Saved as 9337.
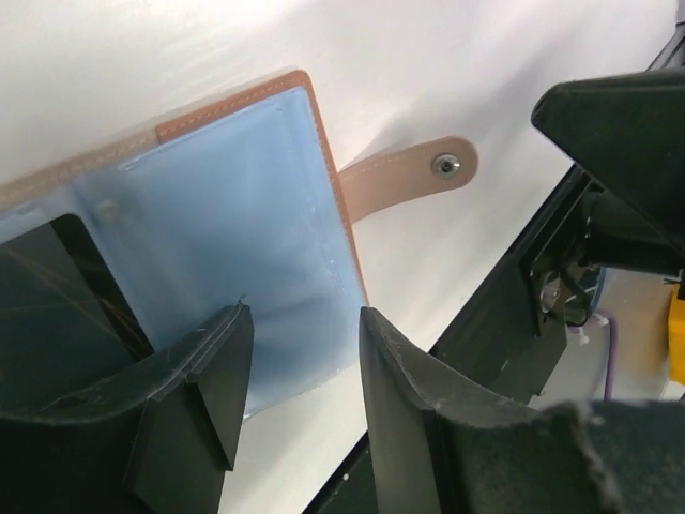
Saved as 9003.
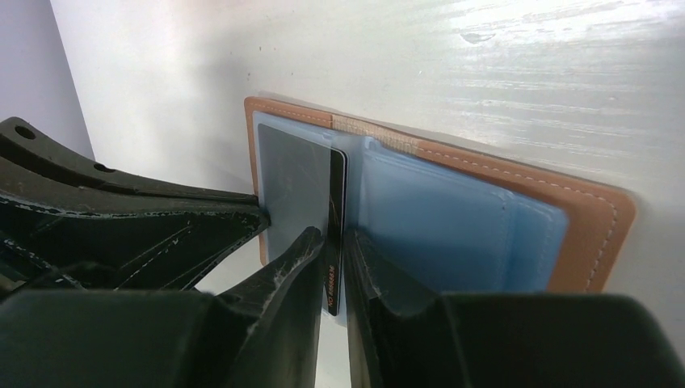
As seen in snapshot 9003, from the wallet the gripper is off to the left.
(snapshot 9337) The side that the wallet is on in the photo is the left.
